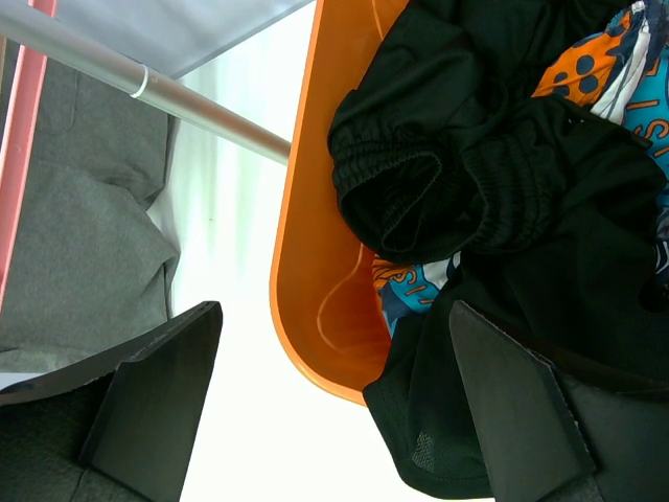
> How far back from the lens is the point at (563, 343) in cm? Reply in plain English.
The estimated depth of the point at (563, 343) from the camera is 21.6 cm.
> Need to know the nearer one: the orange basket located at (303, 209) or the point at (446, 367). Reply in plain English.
Of the orange basket located at (303, 209) and the point at (446, 367), the shallower in depth is the point at (446, 367).
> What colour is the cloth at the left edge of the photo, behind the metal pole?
The cloth on the left is dark grey.
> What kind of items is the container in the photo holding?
Clothes or fabric items
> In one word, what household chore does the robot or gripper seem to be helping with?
Laundry
